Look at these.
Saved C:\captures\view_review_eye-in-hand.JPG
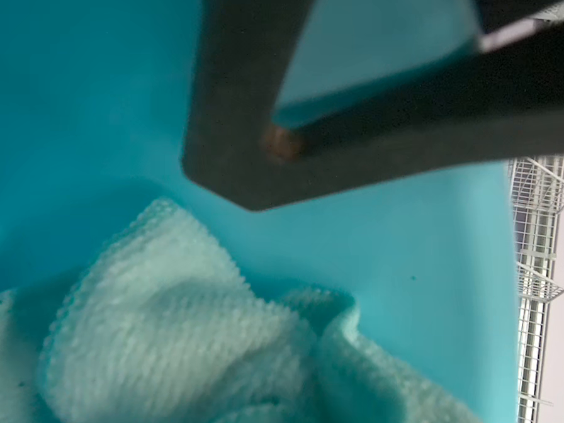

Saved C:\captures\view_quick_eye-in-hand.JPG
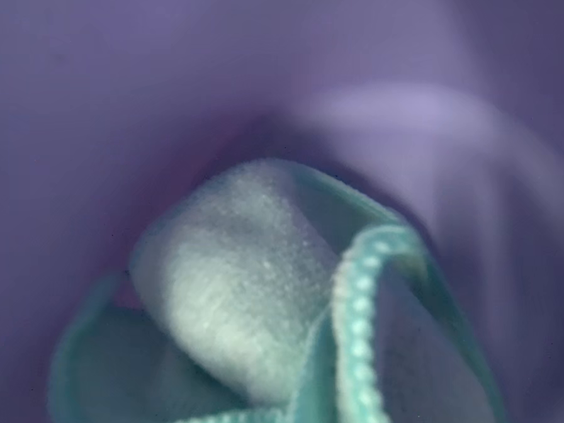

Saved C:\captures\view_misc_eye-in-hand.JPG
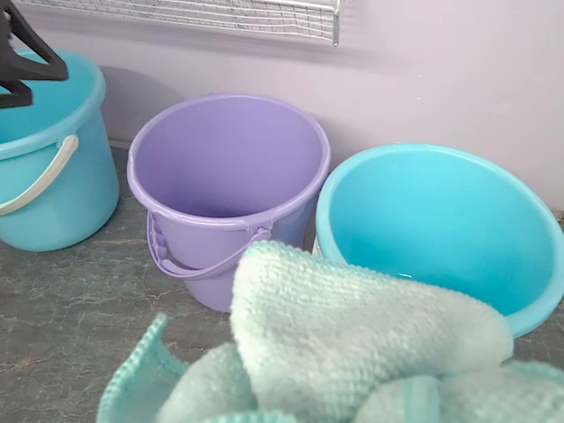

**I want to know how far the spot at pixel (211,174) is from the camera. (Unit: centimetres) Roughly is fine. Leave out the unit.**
55

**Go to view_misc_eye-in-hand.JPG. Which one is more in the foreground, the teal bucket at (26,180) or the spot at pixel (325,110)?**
teal bucket at (26,180)

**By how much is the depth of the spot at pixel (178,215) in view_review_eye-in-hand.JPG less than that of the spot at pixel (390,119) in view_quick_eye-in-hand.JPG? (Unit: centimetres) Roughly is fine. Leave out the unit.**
5

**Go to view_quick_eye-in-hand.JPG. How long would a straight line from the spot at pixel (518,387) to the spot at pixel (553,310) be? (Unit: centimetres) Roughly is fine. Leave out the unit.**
3

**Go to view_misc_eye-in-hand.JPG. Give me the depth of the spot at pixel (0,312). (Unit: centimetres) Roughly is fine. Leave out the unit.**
53

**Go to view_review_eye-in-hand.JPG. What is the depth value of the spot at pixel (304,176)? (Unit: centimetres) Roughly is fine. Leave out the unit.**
7

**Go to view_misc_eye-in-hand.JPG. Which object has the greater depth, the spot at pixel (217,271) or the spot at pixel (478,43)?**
spot at pixel (478,43)

